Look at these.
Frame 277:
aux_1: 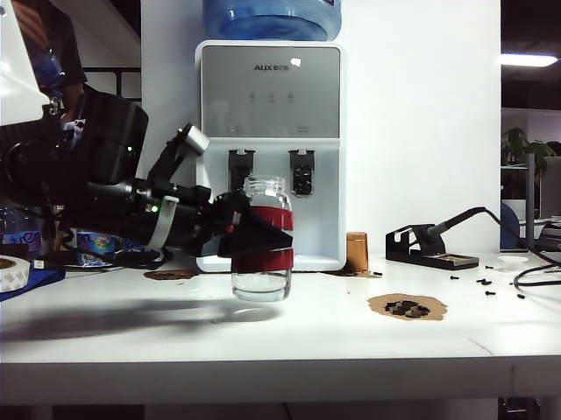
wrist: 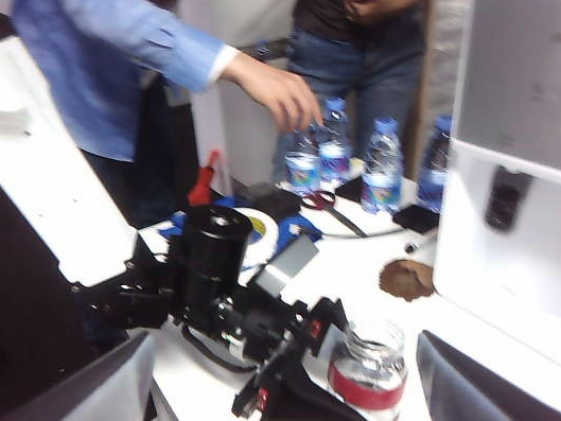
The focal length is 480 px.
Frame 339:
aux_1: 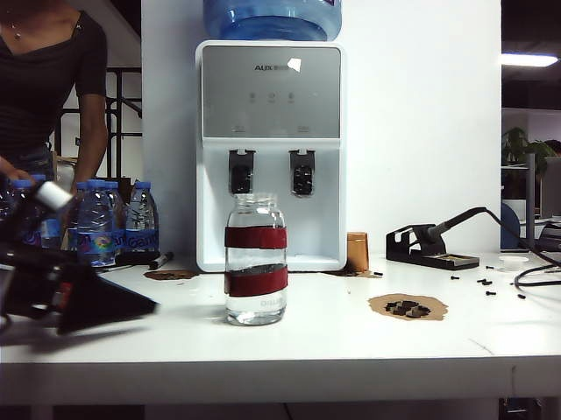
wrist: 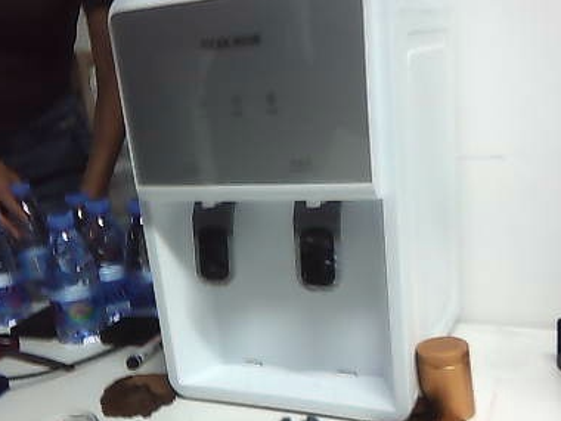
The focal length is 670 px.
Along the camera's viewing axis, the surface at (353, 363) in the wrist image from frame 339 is sixty-four centimetres out.
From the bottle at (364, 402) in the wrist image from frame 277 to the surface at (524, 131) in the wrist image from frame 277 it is twenty-nine centimetres.
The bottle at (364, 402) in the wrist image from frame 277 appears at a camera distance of thirty-eight centimetres.
